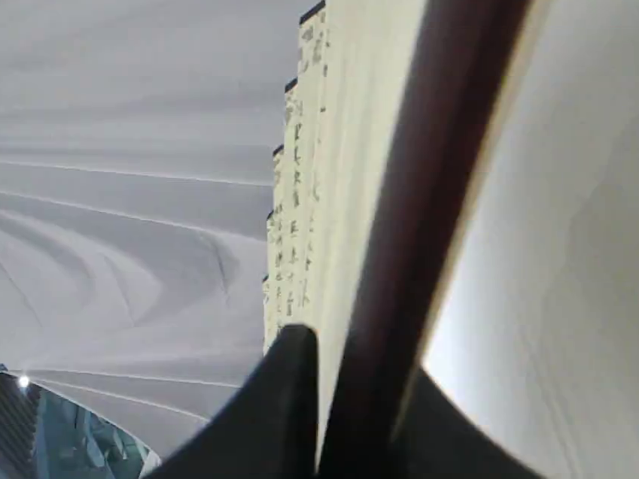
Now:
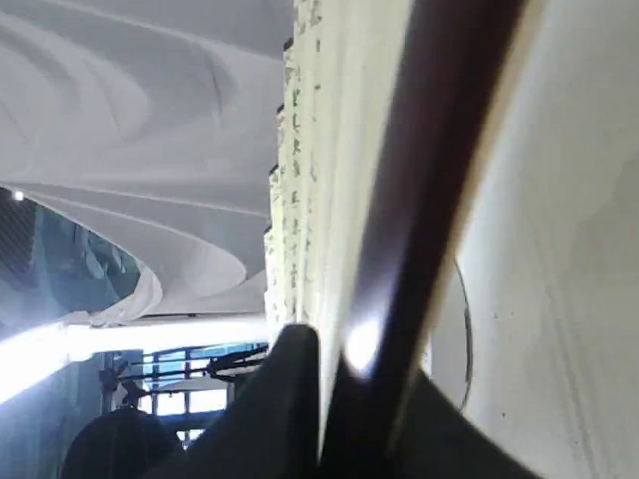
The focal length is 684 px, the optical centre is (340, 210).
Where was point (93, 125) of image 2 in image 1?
[106, 312]
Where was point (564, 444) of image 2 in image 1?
out of view
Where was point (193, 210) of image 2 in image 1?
[199, 389]
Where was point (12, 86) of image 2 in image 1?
[34, 280]
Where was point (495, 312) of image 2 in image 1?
hidden
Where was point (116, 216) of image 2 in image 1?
[123, 398]
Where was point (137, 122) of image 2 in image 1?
[147, 306]
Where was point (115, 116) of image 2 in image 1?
[127, 302]
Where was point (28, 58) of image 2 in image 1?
[51, 255]
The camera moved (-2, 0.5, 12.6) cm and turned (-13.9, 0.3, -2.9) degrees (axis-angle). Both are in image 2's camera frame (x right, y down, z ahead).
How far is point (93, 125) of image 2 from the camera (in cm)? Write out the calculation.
In image 1: (106, 312)
Lens distortion: small
Without the rotation = (106, 312) rotated by (13.9, -0.3, 2.9) degrees = (102, 133)
Shift in x = 102 − 93 = 9 px, too small to triangulate
Estimated depth ≈ 180.9 cm
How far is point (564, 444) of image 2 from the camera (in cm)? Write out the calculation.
In image 1: out of view, so can't triangulate
Estimated depth ≈ 36.8 cm
